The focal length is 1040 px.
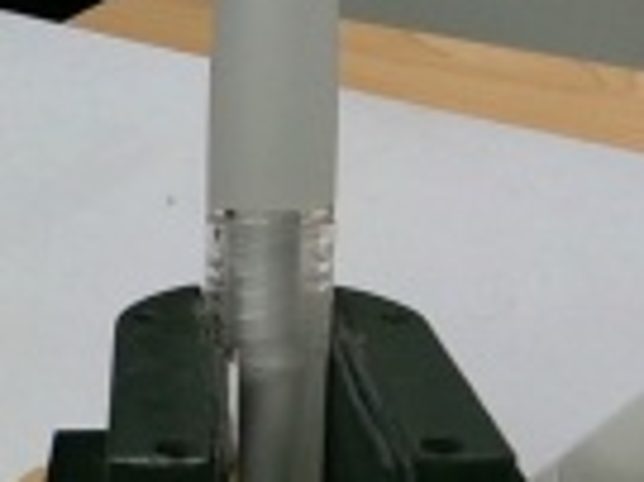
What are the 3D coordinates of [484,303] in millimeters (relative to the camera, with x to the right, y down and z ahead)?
(43, 17, 290)

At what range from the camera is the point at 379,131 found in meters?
0.377

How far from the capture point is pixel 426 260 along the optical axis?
0.309m

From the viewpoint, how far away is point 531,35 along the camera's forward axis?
1513mm

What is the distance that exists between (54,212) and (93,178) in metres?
0.023

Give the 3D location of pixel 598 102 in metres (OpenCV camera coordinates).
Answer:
(0.105, -0.053, 0.426)

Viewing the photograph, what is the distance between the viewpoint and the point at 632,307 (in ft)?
0.930

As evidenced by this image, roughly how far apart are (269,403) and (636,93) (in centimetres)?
36.6

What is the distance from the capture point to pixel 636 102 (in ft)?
1.385

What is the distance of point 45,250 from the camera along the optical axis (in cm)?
33.3

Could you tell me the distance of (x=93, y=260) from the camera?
1.067 feet

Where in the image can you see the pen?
(274,97)

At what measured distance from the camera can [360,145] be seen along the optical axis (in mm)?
370
